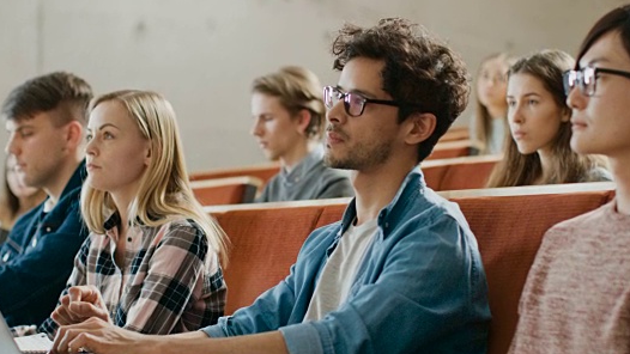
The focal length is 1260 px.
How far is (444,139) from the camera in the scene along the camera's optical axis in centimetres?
547

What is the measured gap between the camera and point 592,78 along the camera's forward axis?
1628 millimetres

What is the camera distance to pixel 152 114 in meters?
2.57

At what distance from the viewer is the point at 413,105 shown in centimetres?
202

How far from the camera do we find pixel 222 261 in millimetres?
2548

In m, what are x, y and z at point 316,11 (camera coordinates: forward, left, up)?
(6.71, -0.01, 0.88)

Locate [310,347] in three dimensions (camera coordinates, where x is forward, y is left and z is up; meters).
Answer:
(1.70, 0.01, -0.23)

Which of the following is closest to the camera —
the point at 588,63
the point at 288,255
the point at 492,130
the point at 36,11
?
the point at 588,63

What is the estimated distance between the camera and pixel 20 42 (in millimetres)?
6188

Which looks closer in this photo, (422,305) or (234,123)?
(422,305)

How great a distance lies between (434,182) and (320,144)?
116 cm

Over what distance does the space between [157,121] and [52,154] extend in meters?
0.68

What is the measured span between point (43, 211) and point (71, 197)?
0.24 meters

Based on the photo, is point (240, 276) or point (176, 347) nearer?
point (176, 347)

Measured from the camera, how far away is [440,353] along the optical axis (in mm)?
1804

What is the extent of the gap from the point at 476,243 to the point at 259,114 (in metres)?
2.66

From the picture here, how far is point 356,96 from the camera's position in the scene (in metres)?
2.01

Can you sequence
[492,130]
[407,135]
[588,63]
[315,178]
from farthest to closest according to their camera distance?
1. [492,130]
2. [315,178]
3. [407,135]
4. [588,63]

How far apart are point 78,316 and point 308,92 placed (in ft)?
8.21

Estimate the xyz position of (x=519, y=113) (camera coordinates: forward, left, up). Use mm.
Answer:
(3105, -502, 158)

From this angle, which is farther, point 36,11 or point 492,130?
point 36,11

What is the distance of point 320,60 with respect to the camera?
6687 mm

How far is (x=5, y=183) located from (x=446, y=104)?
2591mm
